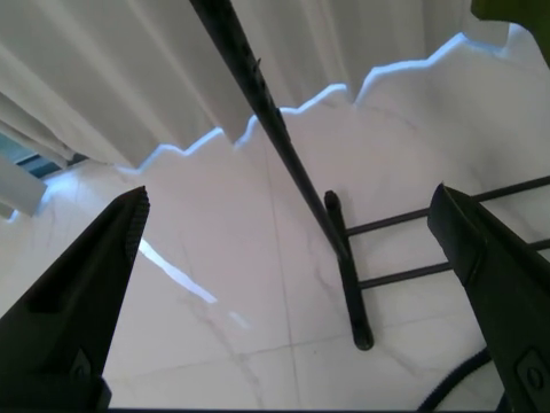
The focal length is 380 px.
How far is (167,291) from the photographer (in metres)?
1.063

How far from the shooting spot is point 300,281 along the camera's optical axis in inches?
37.03

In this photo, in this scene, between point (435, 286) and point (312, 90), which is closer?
point (435, 286)

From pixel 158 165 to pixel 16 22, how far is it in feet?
1.924

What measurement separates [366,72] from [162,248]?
2.759 feet

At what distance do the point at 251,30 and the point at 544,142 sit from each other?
2.584 ft

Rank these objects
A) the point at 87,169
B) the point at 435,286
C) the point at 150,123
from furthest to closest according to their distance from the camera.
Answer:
1. the point at 87,169
2. the point at 150,123
3. the point at 435,286

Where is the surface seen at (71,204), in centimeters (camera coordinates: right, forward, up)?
(-79.5, 141.3, 0.7)

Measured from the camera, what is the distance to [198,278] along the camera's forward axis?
1052 millimetres

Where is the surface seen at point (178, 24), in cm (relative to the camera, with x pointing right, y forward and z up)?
(-25.7, 97.3, 48.2)

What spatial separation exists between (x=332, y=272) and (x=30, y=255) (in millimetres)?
1152

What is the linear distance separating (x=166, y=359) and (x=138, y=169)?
72.1 centimetres

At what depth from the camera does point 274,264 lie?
991 millimetres

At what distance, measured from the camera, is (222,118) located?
119.9cm

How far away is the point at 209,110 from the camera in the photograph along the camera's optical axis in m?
1.166

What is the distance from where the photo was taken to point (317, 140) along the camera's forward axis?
115.1cm

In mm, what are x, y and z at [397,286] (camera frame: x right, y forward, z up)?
(276, 853, -181)

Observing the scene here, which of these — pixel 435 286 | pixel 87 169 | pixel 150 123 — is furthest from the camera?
pixel 87 169

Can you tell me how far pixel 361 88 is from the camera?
3.902 ft

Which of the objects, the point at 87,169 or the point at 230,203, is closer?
the point at 230,203

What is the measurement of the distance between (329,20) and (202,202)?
64.6 cm

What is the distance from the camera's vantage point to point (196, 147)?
1.319 m

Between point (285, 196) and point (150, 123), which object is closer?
point (285, 196)
